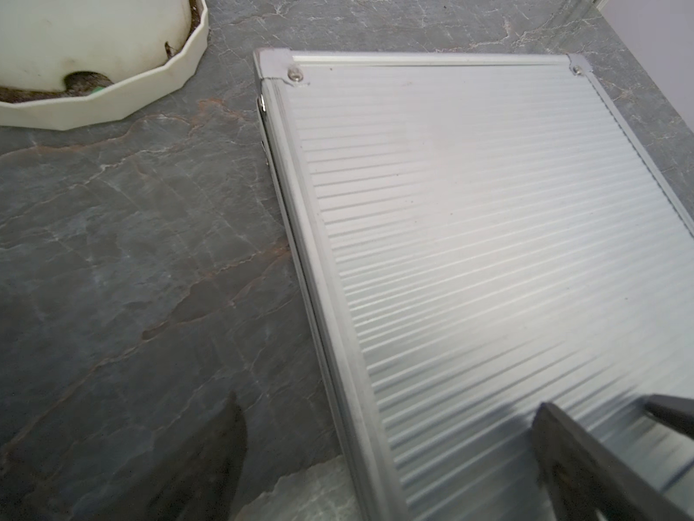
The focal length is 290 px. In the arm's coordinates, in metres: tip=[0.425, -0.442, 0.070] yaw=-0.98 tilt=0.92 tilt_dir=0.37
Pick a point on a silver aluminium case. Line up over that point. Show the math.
Silver aluminium case: pixel (503, 225)
Going straight down, the gripper lands at: (380, 422)
Gap right in the picture ~ 0.051 m
Gap up in the picture ~ 0.068 m
Picture right, in the arm's axes = (cos(yaw), sin(yaw)) = (cos(-0.98), sin(-0.98)) = (0.557, -0.830)
Picture up, in the arm's axes = (-sin(yaw), cos(yaw)) = (0.830, 0.557)
Move = gap right * picture right + gap up * picture up = 0.051 * (0.557, -0.830) + 0.068 * (0.830, 0.557) = (0.085, -0.004) m
Target = tip + move = (0.425, -0.442) + (0.085, -0.004) = (0.510, -0.446) m
Length of the move = sqrt(0.085**2 + (-0.004)**2) = 0.085 m
Lined up before the move (within 0.02 m)? 0.085 >= 0.02, so no
